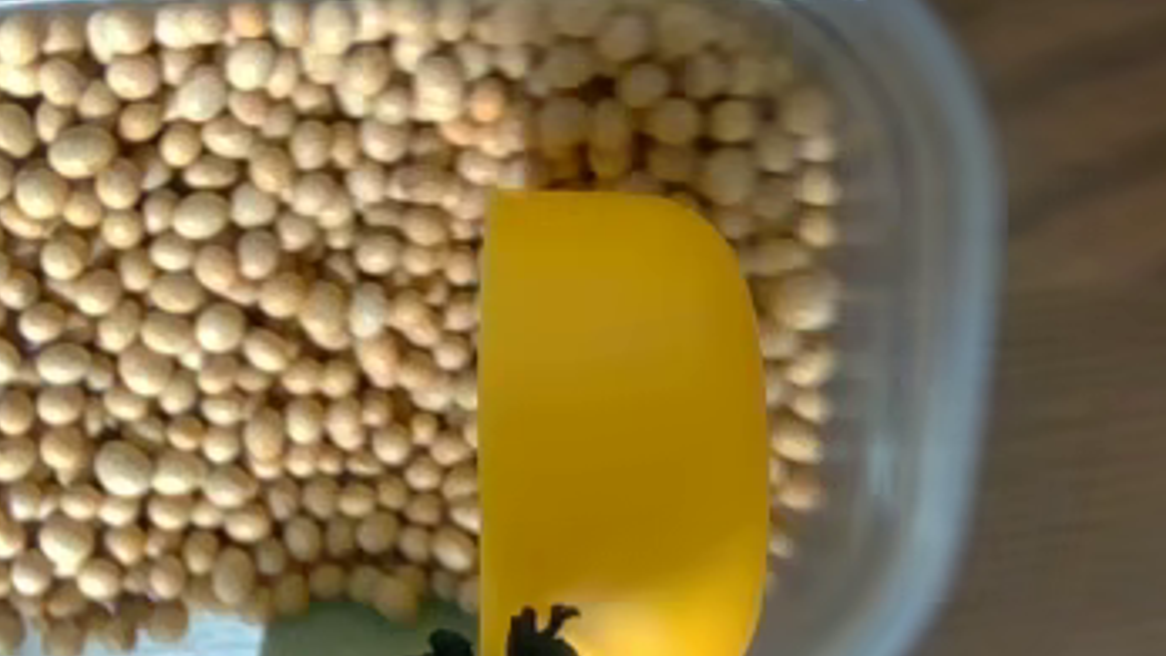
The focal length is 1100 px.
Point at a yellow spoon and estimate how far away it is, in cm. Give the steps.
Position in the image: (623, 425)
Edge pixels: (482, 454), (764, 454)
Size in the image = 764 - 482 = 282 px
Actual size ≈ 3.1 cm
Depth = focal length · actual size / size in the image = 1100 · 3.1 / 282 = 12.1 cm
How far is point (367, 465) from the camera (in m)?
0.168
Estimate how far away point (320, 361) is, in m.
0.163
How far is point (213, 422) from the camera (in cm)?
16.0
